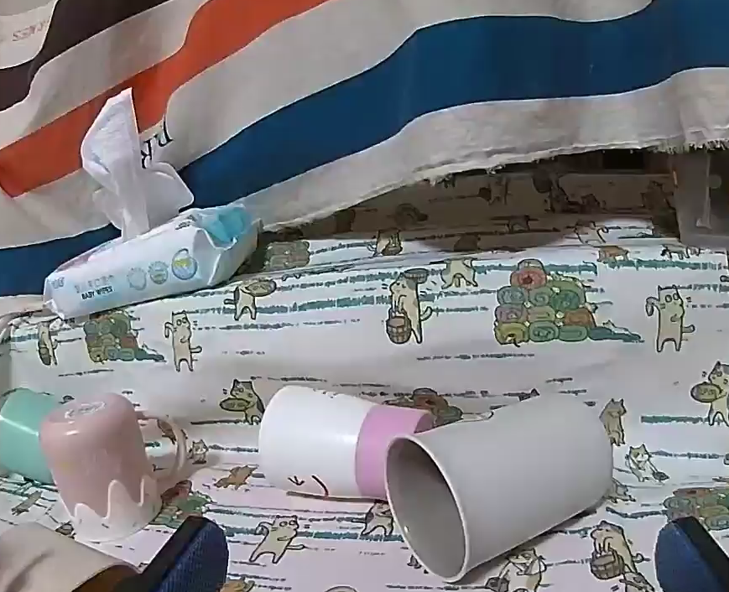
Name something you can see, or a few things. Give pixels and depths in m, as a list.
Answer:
- mint cup (17, 430): 0.429 m
- grey cup (495, 485): 0.224 m
- white-and-lilac cup (335, 443): 0.322 m

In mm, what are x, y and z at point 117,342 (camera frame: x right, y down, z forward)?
(-241, 37, 459)

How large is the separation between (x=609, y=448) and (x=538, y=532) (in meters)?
0.065

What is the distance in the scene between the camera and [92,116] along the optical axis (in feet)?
1.560

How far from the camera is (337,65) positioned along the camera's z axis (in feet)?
1.353

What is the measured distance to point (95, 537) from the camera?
1.041 feet

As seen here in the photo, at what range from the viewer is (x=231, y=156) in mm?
481

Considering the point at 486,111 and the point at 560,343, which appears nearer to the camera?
the point at 486,111

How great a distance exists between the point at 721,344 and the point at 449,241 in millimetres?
253

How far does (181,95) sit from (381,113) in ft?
0.710

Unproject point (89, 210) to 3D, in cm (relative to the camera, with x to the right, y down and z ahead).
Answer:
(-31.8, -10.7, 52.9)

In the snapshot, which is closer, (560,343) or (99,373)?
(560,343)

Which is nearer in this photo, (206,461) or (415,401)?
(415,401)

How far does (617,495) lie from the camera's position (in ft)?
0.951

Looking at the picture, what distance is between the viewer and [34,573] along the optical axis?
0.573 ft

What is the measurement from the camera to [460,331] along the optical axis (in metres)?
0.371

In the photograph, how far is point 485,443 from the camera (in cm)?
23.9

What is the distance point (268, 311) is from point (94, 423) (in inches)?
6.43
